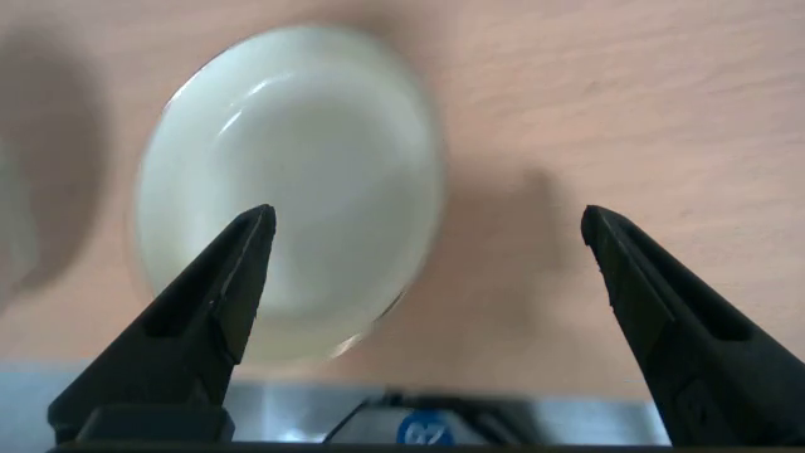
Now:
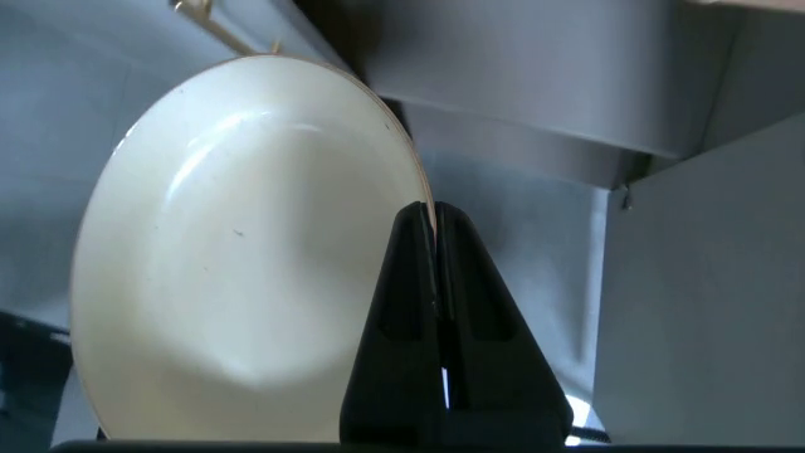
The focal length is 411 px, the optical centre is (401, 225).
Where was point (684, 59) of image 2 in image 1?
hidden
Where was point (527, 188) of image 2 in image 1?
hidden
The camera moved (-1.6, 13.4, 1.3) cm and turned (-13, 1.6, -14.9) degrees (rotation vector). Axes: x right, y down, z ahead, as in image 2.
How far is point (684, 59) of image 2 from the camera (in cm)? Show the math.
Same point in image 1: hidden, so can't triangulate
Depth ≈ 43.4 cm
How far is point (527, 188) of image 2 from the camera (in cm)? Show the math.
Same point in image 1: hidden, so can't triangulate
Depth ≈ 85.8 cm
